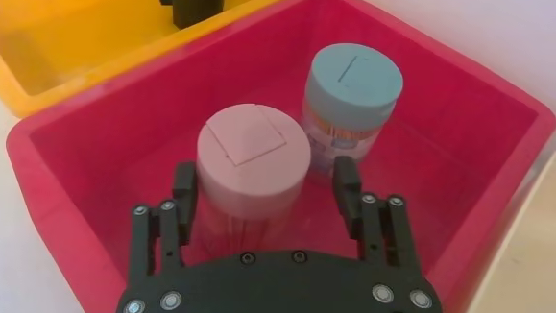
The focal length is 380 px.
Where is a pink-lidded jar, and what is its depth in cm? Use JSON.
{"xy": [253, 167], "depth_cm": 16.0}
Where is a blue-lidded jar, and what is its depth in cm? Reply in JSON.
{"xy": [353, 96], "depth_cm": 18.5}
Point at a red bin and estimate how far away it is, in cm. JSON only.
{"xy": [479, 111], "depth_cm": 23.3}
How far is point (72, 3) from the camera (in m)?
0.334
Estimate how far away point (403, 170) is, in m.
0.252
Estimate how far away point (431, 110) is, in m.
0.257
